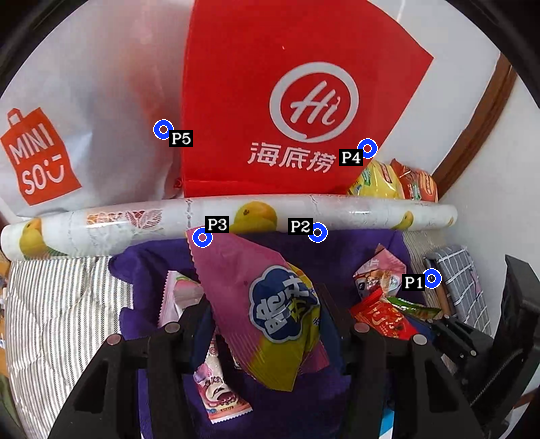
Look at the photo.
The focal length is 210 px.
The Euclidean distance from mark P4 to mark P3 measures 206 millimeters.
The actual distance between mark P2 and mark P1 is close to 269 millimeters.
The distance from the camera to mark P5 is 170 millimeters.
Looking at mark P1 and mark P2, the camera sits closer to mark P2.
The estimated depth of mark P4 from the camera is 204 millimeters.
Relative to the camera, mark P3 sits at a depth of 106 millimeters.
